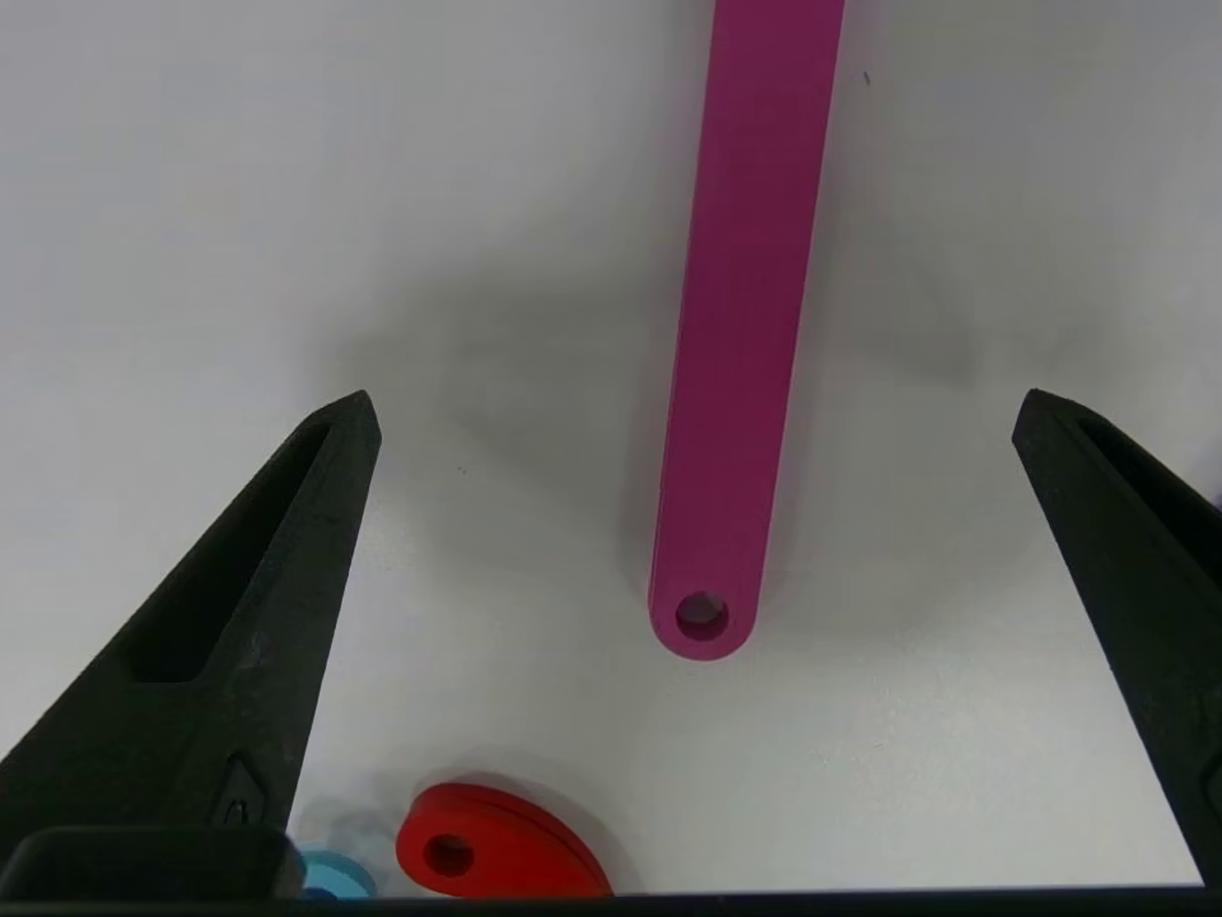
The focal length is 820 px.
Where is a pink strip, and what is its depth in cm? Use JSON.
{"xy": [770, 74], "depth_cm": 11.5}
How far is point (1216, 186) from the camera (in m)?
0.127
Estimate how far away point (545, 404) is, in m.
0.139
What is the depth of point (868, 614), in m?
0.145
